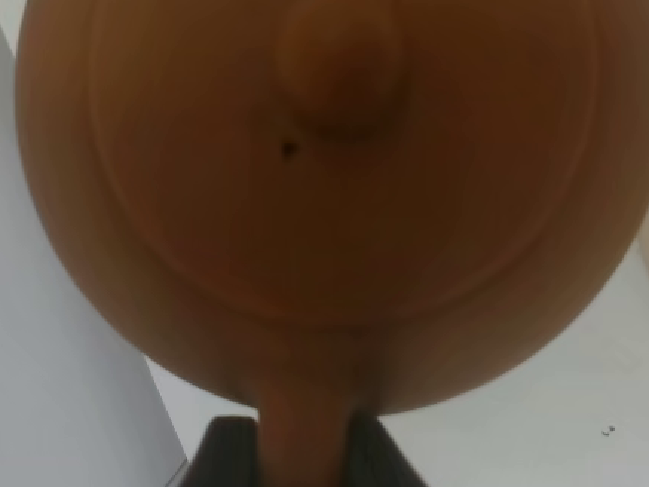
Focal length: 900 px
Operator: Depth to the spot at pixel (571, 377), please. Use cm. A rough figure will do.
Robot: 26 cm
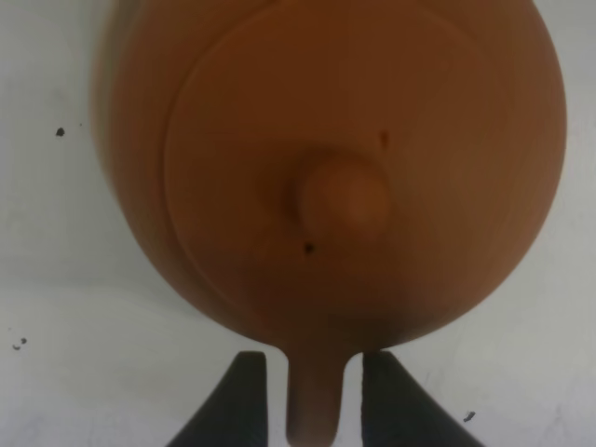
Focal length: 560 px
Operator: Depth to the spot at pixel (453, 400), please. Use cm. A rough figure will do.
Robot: 20 cm
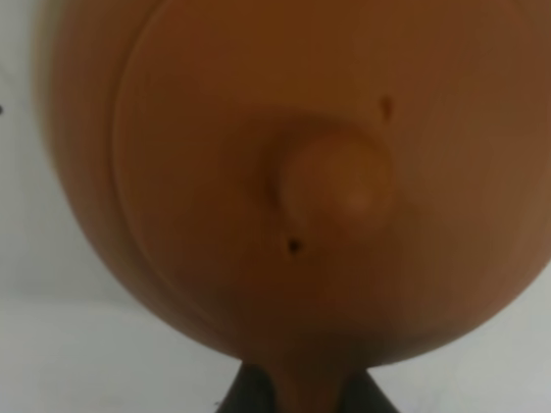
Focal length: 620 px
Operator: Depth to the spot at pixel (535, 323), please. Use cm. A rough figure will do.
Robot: 18 cm
